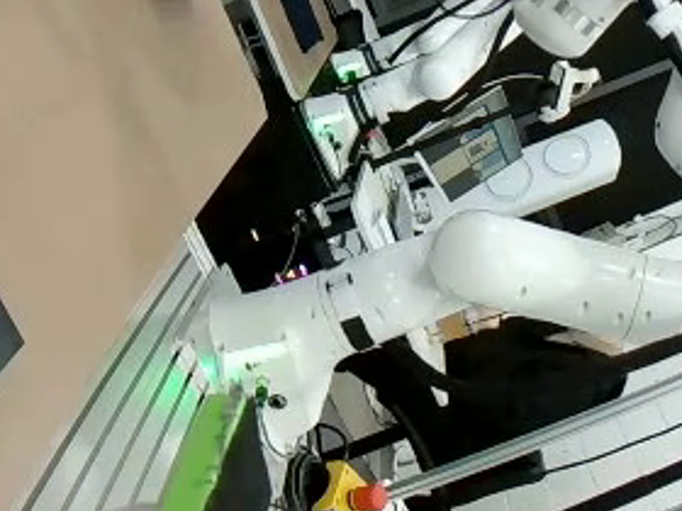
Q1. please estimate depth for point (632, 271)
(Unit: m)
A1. 1.000

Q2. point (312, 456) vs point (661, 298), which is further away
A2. point (312, 456)

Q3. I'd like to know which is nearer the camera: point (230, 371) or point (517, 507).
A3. point (230, 371)

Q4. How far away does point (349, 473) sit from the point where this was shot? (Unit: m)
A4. 1.124

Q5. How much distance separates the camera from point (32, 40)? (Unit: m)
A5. 0.581

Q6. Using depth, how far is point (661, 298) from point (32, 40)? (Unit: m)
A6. 0.753

